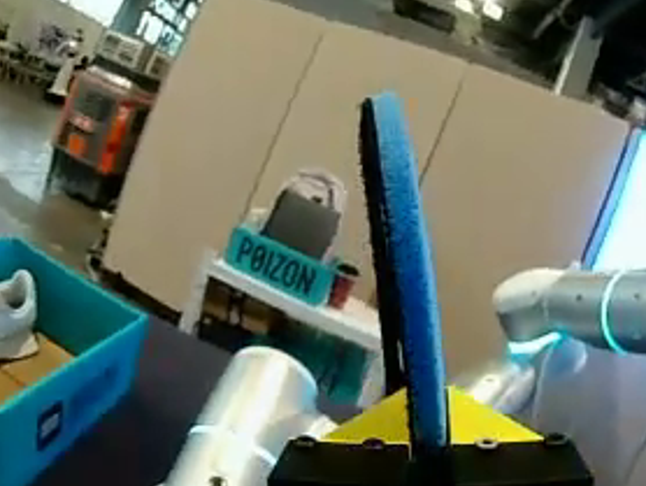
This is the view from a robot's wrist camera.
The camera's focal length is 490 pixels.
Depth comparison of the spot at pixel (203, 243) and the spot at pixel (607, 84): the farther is the spot at pixel (607, 84).
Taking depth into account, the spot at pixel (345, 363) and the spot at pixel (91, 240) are 7.7 feet apart.
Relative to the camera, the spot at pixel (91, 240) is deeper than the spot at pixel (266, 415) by 9.6 feet.
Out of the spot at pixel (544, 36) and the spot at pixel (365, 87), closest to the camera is the spot at pixel (365, 87).
